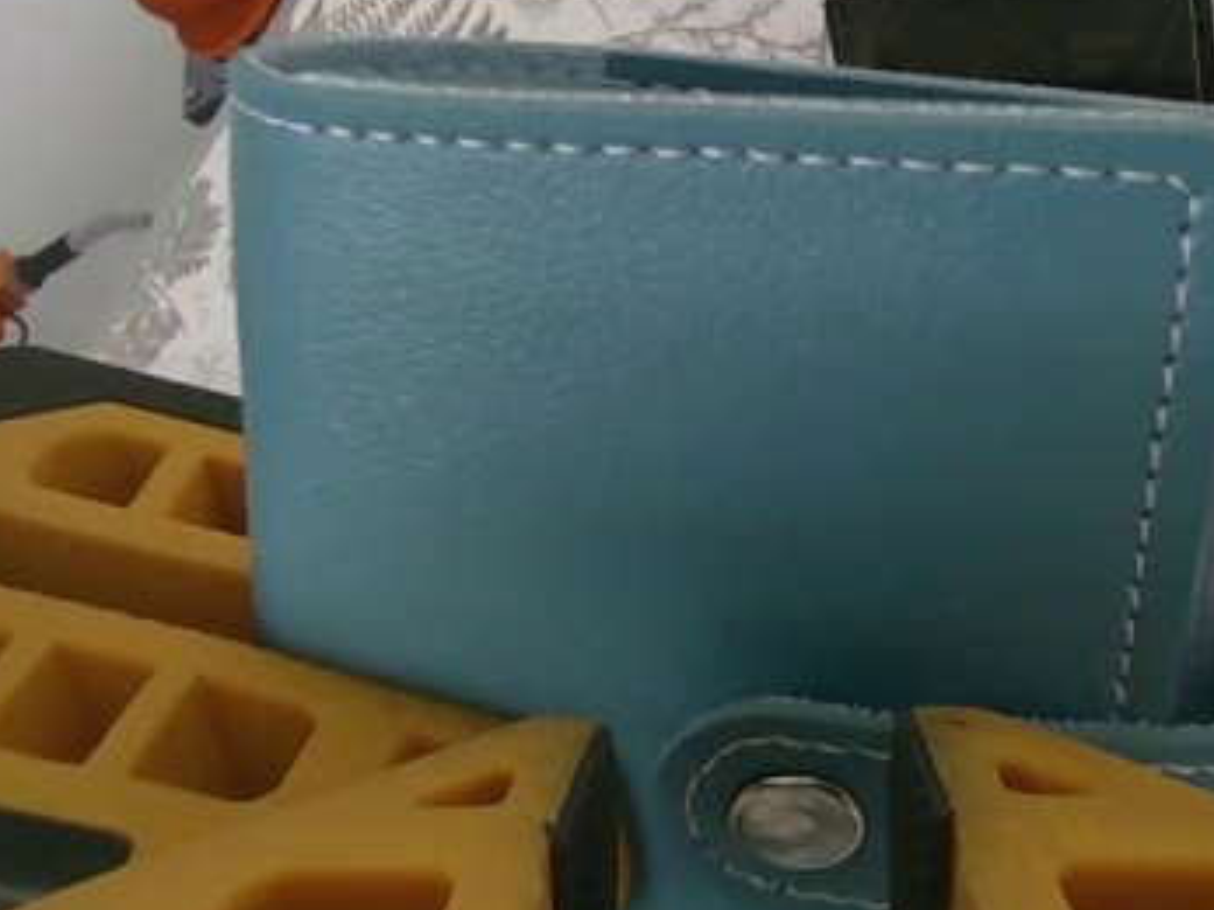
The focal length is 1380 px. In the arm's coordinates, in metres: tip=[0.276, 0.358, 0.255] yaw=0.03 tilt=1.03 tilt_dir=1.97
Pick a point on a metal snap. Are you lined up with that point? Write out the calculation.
Metal snap: pixel (799, 820)
Going straight down, the gripper lands at: (775, 787)
Error right in the image: about -0.001 m
Error up in the image: about -0.002 m
Image right, in the arm's axes = (cos(yaw), sin(yaw)) = (cos(0.03), sin(0.03)) = (1.000, 0.030)
Image up, in the arm's axes = (-sin(yaw), cos(yaw)) = (-0.030, 1.000)
Move = error right * image right + error up * image up = -0.001 * (1.000, 0.030) + (-0.002) * (-0.030, 1.000) = (-0.001, -0.002) m
New position = tip + move = (0.276, 0.358) + (-0.001, -0.002) = (0.275, 0.356) m
Length of the move = sqrt((-0.001)^2 + (-0.002)^2) = 0.002 m
Lined up (within 0.02 m)? 0.002 < 0.02, so yes
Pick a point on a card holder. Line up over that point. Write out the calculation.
Card holder: pixel (708, 390)
Going straight down, the gripper lands at: (775, 787)
Error right in the image: about 0.006 m, ignoring height (the point only appears left of the landing spot because of the viewpoint)
Error up in the image: about 0.022 m
Image right, in the arm's axes = (cos(yaw), sin(yaw)) = (cos(0.03), sin(0.03)) = (1.000, 0.030)
Image up, in the arm's axes = (-sin(yaw), cos(yaw)) = (-0.030, 1.000)
Move = error right * image right + error up * image up = 0.006 * (1.000, 0.030) + 0.022 * (-0.030, 1.000) = (0.005, 0.022) m
New position = tip + move = (0.276, 0.358) + (0.005, 0.022) = (0.281, 0.380) m
Length of the move = sqrt(0.005^2 + 0.022^2) = 0.023 m
Lined up before the move (within 0.02 m)? 0.023 >= 0.02, so no
